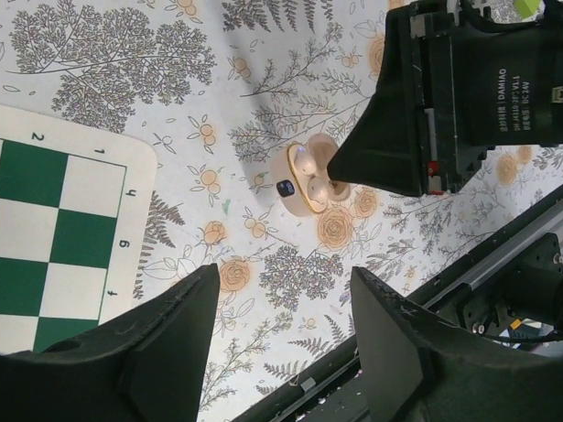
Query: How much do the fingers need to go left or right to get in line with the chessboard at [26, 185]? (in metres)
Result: left 0.169
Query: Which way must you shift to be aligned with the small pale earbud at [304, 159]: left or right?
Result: right
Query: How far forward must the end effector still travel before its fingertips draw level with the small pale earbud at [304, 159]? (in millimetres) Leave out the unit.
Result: 130
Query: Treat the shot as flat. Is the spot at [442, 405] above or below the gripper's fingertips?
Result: below
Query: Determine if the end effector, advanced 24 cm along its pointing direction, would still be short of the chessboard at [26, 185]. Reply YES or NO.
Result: NO
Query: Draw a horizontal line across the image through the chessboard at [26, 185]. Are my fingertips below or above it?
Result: below
